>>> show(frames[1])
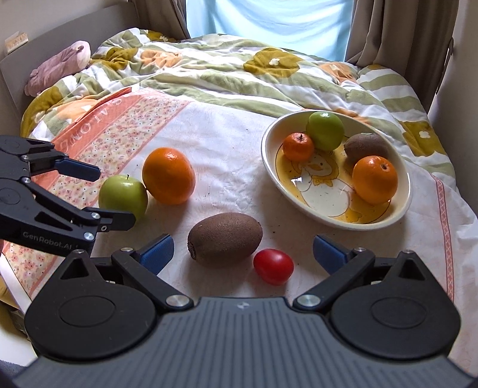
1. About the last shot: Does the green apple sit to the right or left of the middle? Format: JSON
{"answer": "right"}
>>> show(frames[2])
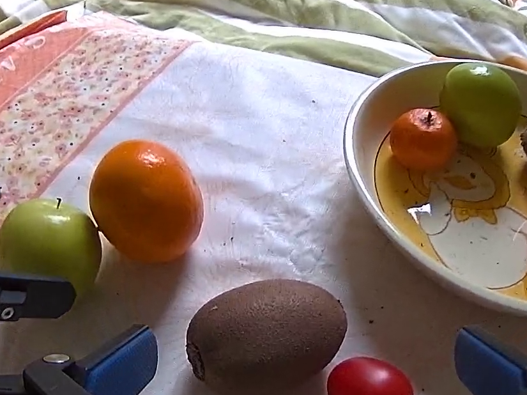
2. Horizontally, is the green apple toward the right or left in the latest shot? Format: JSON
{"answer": "right"}
